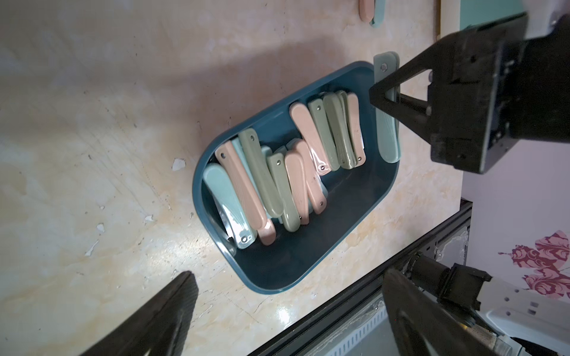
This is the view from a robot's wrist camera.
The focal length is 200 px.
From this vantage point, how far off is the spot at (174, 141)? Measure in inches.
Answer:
Its depth is about 7.6 inches.
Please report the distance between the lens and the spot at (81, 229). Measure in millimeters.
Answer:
About 168 millimeters from the camera.
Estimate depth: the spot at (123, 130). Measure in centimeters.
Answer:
About 17.1 centimeters.
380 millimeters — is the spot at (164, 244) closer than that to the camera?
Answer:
Yep
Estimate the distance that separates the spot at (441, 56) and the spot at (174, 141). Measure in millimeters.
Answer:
About 218 millimeters, straight-line.
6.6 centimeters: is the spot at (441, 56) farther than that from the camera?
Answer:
Yep
